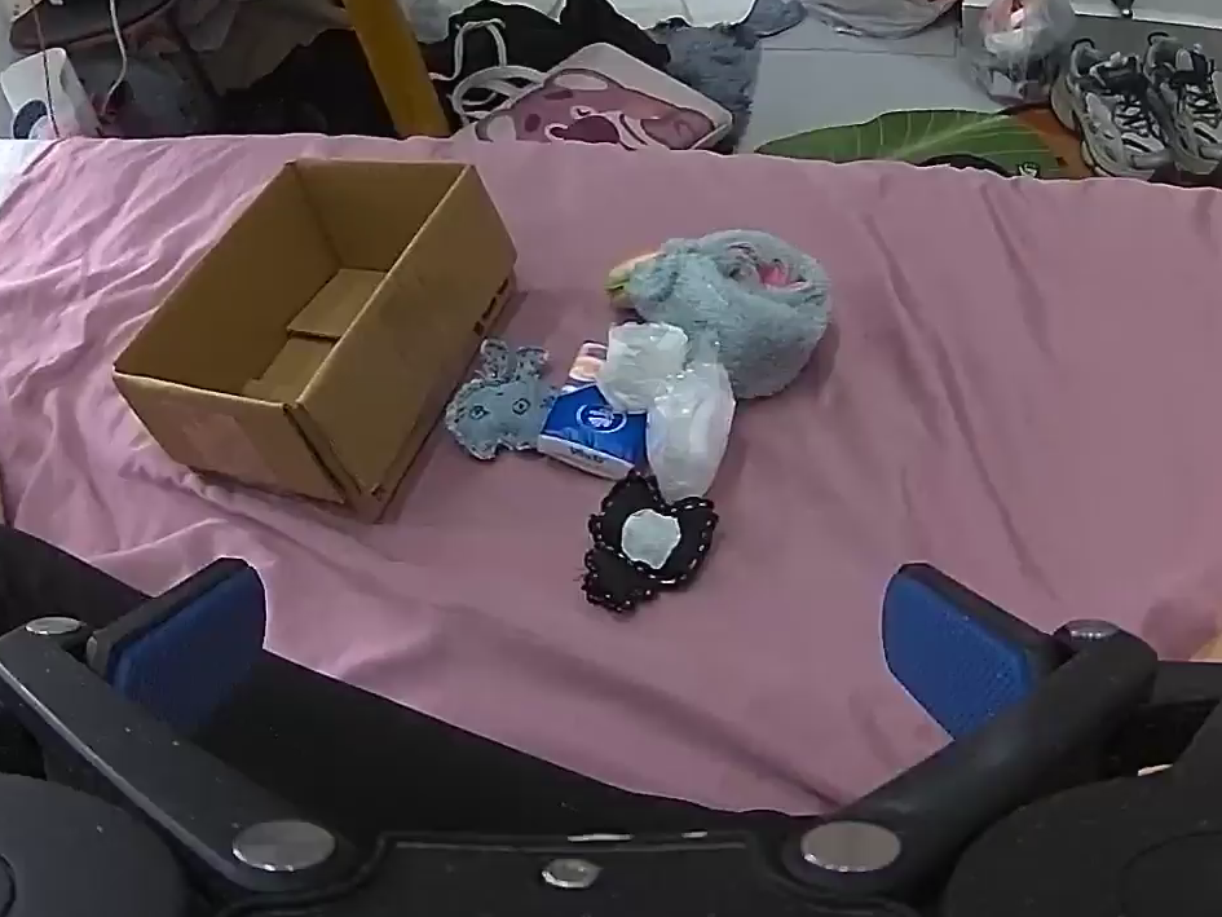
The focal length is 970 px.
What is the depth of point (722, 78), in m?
1.46
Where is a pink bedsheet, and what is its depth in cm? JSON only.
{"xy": [1125, 415], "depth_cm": 42.1}
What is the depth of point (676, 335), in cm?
47.2
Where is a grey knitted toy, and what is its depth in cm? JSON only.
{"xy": [498, 409], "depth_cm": 50.9}
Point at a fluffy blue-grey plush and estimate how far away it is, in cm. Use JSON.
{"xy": [737, 299], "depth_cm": 46.7}
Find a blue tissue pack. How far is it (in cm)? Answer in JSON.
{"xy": [591, 437], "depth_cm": 47.4}
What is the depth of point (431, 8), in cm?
187.7
